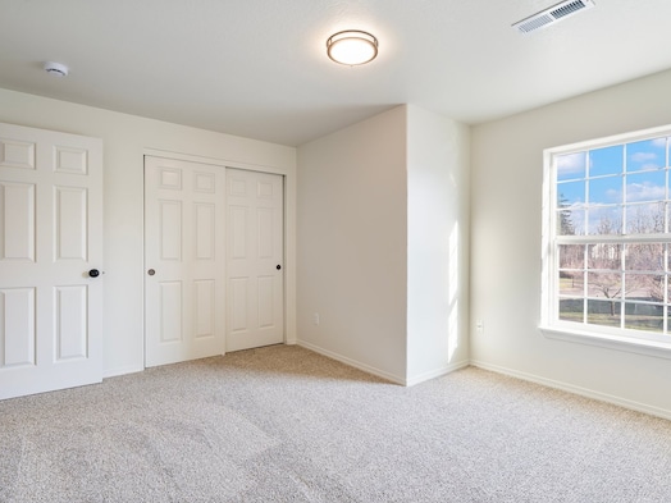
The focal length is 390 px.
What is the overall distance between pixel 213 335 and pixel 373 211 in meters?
2.19

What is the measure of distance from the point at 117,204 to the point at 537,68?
3614mm

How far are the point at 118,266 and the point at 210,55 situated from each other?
214 cm

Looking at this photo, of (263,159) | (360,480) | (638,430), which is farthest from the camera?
(263,159)

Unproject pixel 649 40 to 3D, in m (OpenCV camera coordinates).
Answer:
(1.85, -1.25, 2.23)

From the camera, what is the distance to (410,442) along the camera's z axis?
234 cm

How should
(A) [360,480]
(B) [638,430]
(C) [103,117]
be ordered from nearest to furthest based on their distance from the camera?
(A) [360,480] → (B) [638,430] → (C) [103,117]

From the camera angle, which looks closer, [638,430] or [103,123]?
[638,430]

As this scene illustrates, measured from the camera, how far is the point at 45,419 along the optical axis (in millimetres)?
2686

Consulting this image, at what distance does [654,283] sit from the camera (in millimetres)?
2792

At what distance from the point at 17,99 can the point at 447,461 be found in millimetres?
4085

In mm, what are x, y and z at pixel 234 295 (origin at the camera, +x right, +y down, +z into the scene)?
(-1123, 489, 4415)

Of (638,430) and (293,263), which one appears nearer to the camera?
(638,430)

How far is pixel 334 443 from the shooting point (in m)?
2.33

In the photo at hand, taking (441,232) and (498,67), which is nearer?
(498,67)

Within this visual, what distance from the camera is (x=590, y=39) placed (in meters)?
2.24

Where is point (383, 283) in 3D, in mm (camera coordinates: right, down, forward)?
(443, 292, 3541)

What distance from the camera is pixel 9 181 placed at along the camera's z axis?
10.1 feet

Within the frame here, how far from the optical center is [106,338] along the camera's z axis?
3.57 meters

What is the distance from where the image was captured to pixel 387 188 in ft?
11.5

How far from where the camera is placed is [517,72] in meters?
2.69

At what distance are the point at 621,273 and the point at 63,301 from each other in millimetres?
4476

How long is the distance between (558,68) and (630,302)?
1.83 meters
